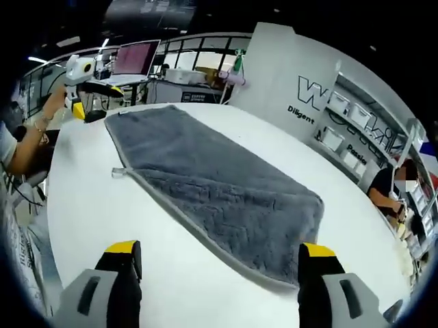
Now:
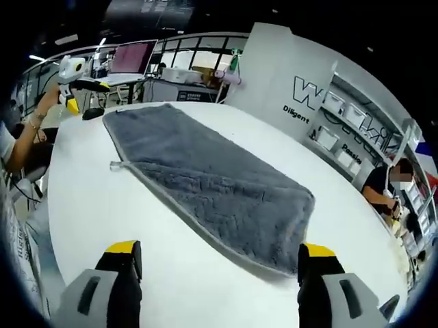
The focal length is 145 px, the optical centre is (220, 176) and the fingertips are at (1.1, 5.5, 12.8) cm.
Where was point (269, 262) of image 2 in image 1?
[280, 274]
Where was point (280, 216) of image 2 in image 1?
[290, 224]
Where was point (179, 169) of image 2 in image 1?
[185, 176]
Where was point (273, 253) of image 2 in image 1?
[284, 265]
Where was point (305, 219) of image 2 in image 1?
[315, 228]
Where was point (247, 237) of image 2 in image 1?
[257, 249]
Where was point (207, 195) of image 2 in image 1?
[216, 205]
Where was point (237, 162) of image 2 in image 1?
[243, 166]
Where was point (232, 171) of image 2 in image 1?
[238, 175]
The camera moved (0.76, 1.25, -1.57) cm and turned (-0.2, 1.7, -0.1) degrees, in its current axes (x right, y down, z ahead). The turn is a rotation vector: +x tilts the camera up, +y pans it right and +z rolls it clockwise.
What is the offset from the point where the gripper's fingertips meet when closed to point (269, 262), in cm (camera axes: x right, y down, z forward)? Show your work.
In image 1: (280, 274)
Lens distortion: too large to triangulate
Depth by eye ≈ 17.3 cm
Right of the camera ≈ 7.1 cm
Down from the camera ≈ 12.4 cm
From the fingertips = (right, down, depth) - fingertips = (7.1, 12.4, 17.3) - (1.1, 5.5, 12.8) = (6.0, 6.9, 4.5) cm
Between the fingers? no
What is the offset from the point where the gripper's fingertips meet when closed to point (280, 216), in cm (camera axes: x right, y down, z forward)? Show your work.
In image 1: (290, 224)
Lens distortion: too large to triangulate
Depth by eye ≈ 25.5 cm
Right of the camera ≈ 11.7 cm
Down from the camera ≈ 7.9 cm
From the fingertips = (right, down, depth) - fingertips = (11.7, 7.9, 25.5) - (1.1, 5.5, 12.8) = (10.6, 2.4, 12.7) cm
Between the fingers? no
